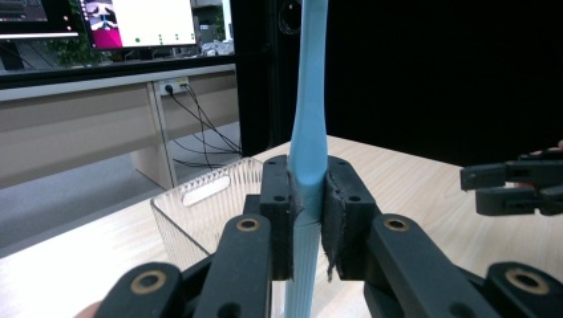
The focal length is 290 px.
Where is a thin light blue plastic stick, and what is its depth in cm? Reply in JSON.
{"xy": [307, 150], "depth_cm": 8.8}
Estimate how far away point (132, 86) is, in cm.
139.5
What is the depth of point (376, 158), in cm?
56.2
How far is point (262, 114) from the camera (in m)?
1.539
